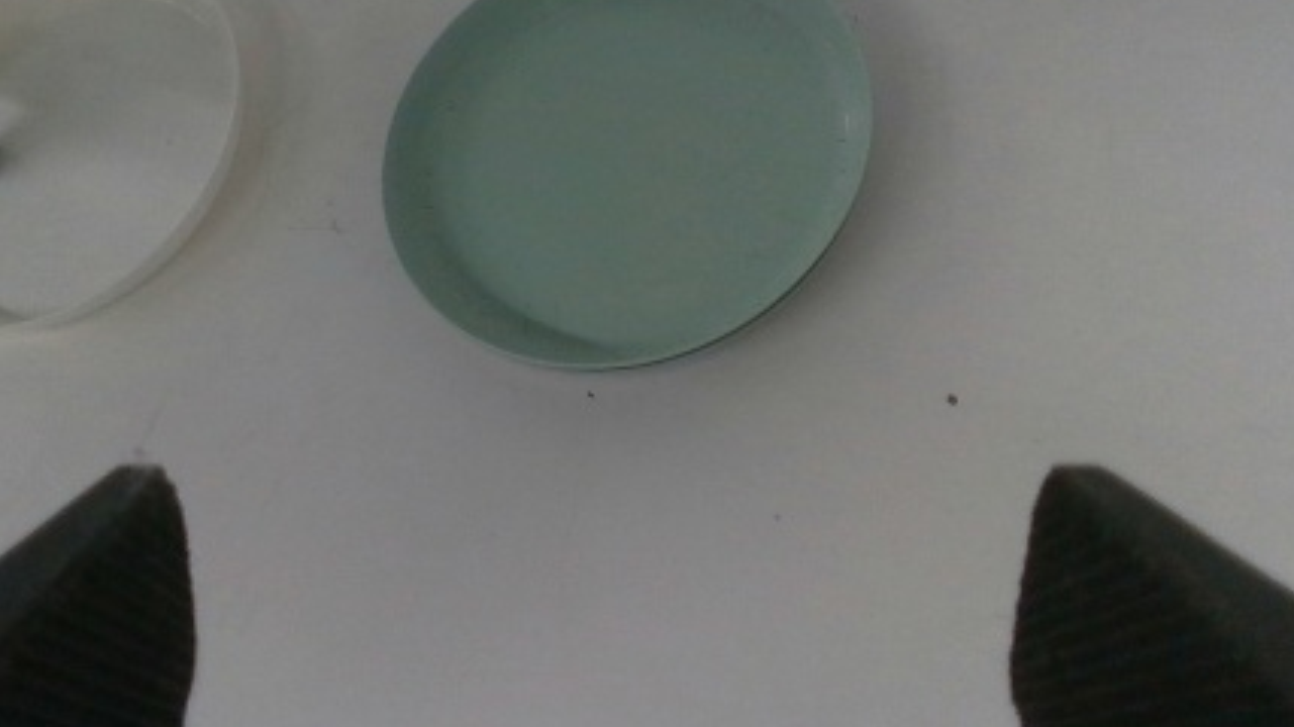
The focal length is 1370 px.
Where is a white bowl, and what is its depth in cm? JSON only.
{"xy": [62, 146], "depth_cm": 61.6}
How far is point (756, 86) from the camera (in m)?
0.521
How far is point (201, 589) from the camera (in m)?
0.501
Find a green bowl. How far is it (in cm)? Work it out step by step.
Position in the image: (631, 143)
Edges: (396, 243), (860, 58)
Apparent span = √((860 − 396)² + (243 − 58)²) = 500 px
Actual span ≈ 18.6 cm
Distance from the camera = focal length × actual span ÷ apparent span = 1370 × 18.6 ÷ 500 = 51.0 cm
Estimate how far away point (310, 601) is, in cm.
48.6
